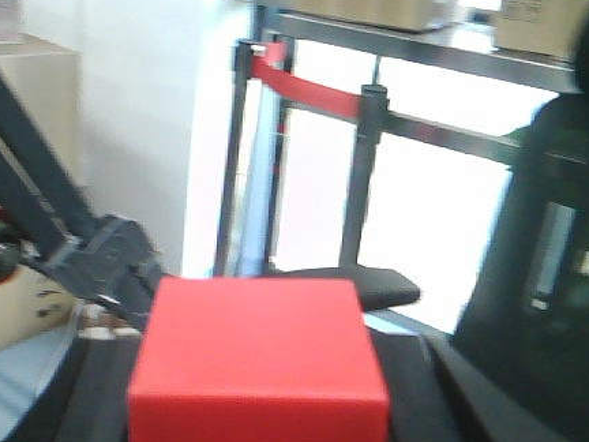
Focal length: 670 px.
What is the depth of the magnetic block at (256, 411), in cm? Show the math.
True span: about 3.1 cm
Opposite edges: (128, 411), (389, 411)
Span in the image = 389 - 128 = 261 px
Depth = focal length * true span / span in the image = 670 * 3.1 / 261 = 8.0 cm
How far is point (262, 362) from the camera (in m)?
0.084
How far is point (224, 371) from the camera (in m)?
0.083
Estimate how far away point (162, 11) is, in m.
1.510
